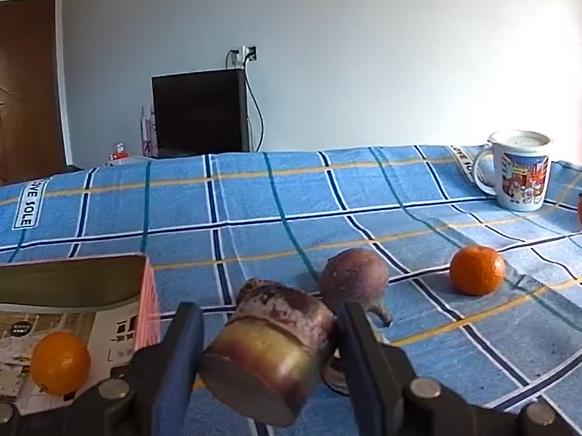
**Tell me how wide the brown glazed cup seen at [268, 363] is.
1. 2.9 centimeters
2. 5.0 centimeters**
1.

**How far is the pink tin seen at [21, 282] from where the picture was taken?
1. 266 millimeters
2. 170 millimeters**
1.

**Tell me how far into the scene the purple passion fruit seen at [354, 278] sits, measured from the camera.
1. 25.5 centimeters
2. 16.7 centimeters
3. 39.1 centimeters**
1.

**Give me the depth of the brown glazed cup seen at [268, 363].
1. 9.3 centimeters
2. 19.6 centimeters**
1.

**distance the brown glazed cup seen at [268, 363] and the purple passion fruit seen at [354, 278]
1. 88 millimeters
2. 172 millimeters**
2.

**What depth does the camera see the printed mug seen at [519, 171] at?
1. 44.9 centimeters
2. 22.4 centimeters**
1.

